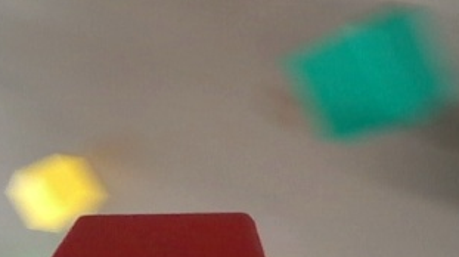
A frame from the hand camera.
Query: Suppose the green cube at (x=375, y=74) slid a tiny bit left within the picture. Would its on-screen distance from the yellow cube at (x=53, y=189) grow?
Result: no
Query: Under the convention that brightness falls off with distance from the lens in a depth image, which object shows up more brightly, the yellow cube at (x=53, y=189) or the green cube at (x=375, y=74)?
Result: the green cube
Query: Suppose a caption reads 'the yellow cube at (x=53, y=189) appears on the right side of the green cube at (x=375, y=74)'. Is the caption correct?
Result: no
Query: After rotating the image 180 degrees, would the yellow cube at (x=53, y=189) be shown lower than the green cube at (x=375, y=74)?
Result: no
